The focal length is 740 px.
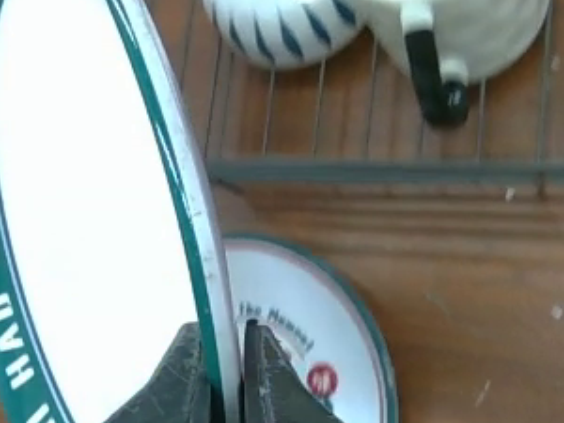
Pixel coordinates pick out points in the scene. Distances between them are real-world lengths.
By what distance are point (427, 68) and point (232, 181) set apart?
0.533 ft

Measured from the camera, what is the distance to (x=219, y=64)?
48.9 cm

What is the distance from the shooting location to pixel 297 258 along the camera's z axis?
16.31 inches

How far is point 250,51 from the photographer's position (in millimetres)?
423

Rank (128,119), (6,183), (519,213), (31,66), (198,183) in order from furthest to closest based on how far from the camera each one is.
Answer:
(519,213), (6,183), (31,66), (128,119), (198,183)

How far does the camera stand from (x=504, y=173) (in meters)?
0.372

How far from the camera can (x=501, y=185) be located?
0.397 metres

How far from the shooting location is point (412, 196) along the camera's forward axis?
41.6 cm

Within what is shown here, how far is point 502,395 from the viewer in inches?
14.67

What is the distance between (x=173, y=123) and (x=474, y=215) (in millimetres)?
316

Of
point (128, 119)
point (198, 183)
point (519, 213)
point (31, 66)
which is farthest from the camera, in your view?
point (519, 213)

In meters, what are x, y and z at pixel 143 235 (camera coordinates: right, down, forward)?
(-0.034, 0.006, 0.183)

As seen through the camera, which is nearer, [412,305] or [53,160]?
[53,160]

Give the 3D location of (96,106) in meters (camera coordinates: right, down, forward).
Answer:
(-0.047, -0.026, 0.185)

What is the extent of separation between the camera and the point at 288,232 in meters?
0.441

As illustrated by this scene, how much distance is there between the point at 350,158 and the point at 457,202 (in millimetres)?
68

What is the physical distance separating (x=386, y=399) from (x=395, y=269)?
0.238 ft

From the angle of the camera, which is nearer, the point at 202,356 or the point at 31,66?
the point at 202,356

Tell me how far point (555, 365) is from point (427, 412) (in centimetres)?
6.8

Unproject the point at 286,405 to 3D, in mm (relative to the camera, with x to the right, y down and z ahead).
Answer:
(1, 26, 98)

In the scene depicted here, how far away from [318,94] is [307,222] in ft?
0.255

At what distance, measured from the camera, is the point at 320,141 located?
17.57 inches
